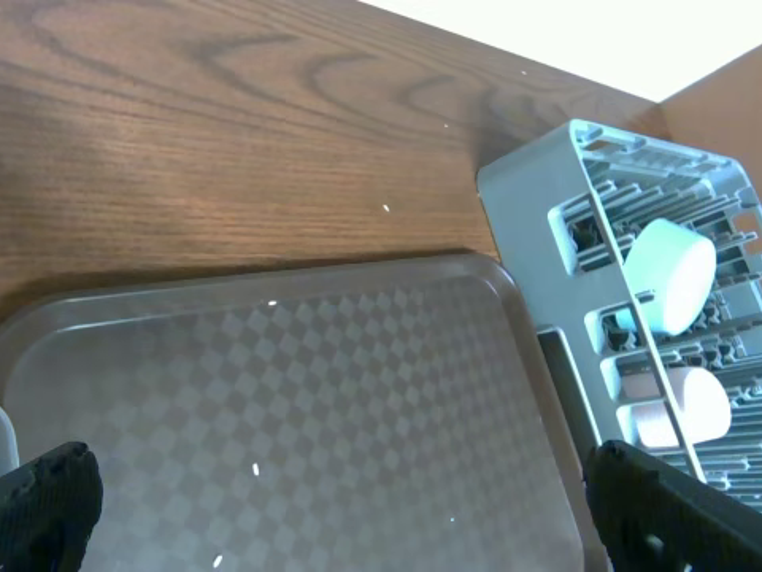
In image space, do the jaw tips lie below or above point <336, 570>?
above
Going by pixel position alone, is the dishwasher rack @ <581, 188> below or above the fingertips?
above
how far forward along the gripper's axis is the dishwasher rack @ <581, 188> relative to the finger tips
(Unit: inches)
14.1 inches
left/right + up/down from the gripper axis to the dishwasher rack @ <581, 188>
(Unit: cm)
20.5 centimeters right and 4.5 centimeters down
